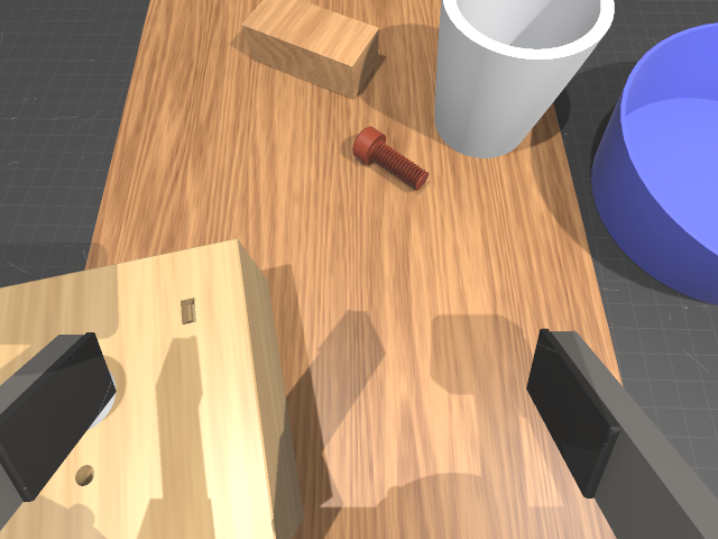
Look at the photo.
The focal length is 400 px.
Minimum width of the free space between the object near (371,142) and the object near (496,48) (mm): 22
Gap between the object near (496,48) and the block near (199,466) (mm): 101
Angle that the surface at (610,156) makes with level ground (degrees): 77
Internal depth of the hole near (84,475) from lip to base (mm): 5
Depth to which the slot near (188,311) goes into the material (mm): 5
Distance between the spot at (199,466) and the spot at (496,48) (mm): 155
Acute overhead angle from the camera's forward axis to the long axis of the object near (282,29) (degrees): 60
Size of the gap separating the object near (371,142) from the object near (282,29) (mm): 28
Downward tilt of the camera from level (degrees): 69
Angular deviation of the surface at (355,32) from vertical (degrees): 90
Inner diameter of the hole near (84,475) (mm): 5
